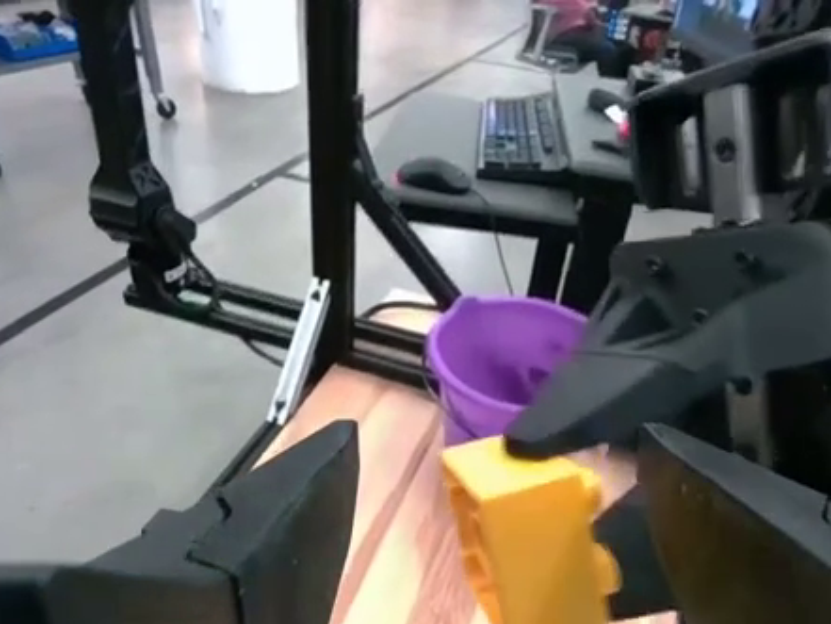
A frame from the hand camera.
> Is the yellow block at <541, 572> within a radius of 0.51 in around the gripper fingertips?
no
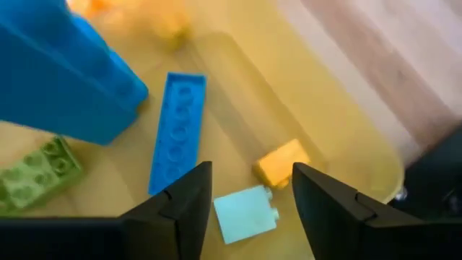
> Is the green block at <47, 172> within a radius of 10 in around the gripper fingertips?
yes
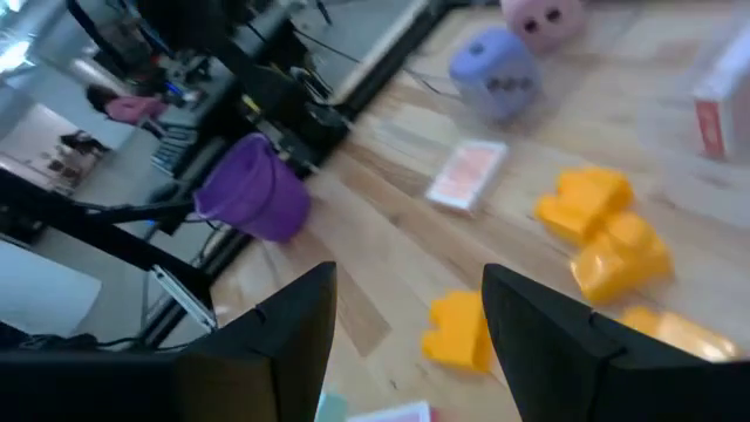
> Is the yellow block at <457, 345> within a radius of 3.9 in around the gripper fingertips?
no
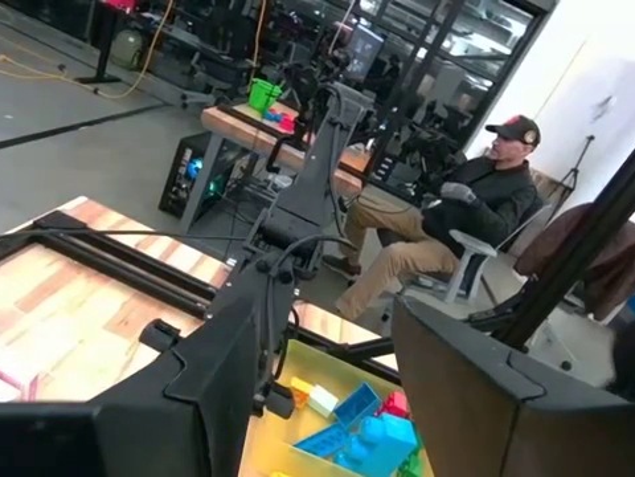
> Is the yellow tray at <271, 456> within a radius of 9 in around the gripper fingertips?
no
